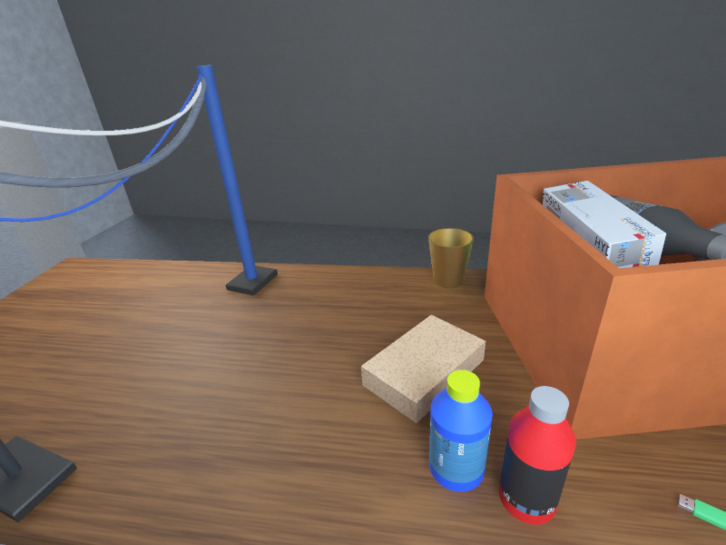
In this image, the depth of the bottle seen at 459,433 is roughly 15.5 inches.
From where the picture was taken, the cup seen at 449,258 is about 28.8 inches away.
Of the USB stick seen at 703,510 and the surface at 539,369, the more distant from the viewpoint is the surface at 539,369.
Between the surface at 572,157 and the surface at 492,450, the one that lies farther from the camera is the surface at 572,157.
The depth at the surface at 8,345 is 27.7 inches.
In the depth comparison of the surface at 582,462 and the surface at 547,59, the closer one is the surface at 582,462.
